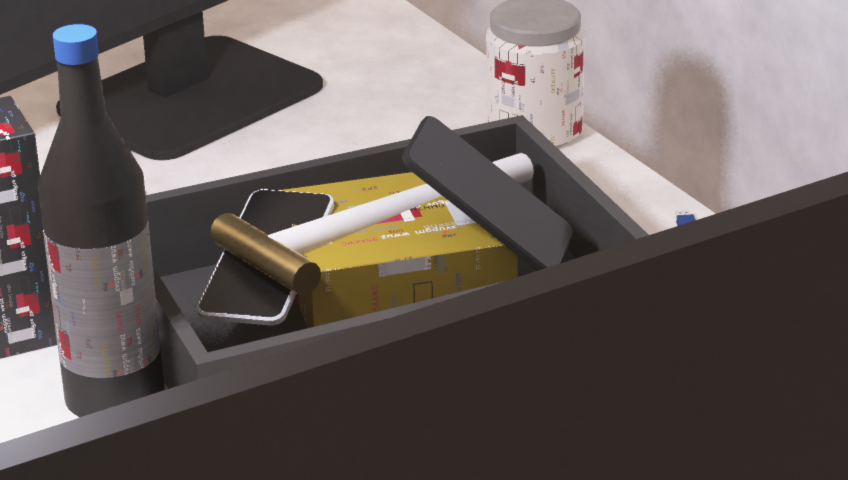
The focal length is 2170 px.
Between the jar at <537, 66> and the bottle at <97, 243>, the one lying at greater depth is the jar.
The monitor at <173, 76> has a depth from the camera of 2.08 m.
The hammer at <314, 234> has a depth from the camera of 1.70 m.
